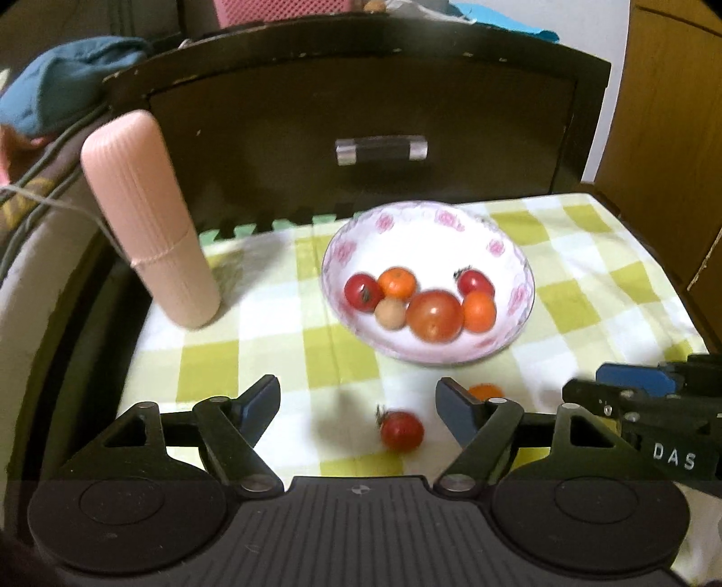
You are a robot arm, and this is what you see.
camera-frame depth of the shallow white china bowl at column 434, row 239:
13.1 inches
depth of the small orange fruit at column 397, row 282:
10.8 inches
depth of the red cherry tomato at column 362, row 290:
10.3 inches
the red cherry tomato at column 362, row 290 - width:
1.2 inches
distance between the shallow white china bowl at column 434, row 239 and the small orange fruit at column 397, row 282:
3.5 inches
